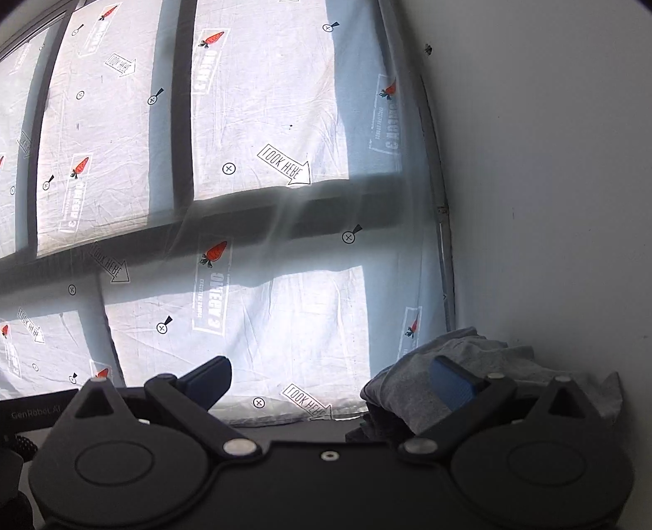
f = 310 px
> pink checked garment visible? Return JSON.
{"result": false}
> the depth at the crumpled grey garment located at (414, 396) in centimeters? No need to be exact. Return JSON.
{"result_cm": 34}
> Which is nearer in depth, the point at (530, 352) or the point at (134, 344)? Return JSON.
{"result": "point at (530, 352)"}
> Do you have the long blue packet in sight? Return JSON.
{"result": false}
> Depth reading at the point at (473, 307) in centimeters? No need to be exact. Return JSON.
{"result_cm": 60}
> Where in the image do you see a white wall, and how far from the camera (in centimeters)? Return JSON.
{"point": [555, 180], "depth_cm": 32}
